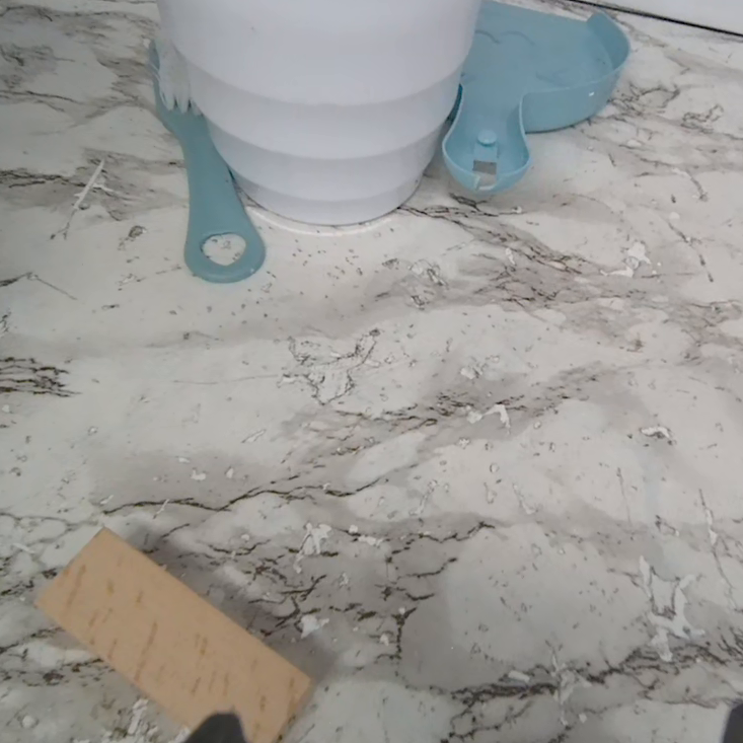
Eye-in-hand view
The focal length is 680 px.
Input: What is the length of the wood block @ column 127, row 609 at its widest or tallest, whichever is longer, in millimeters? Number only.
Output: 74
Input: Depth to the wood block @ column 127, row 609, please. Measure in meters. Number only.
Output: 0.185
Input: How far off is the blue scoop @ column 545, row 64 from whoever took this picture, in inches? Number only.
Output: 15.5
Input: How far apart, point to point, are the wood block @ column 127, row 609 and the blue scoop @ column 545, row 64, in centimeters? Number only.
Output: 33.5
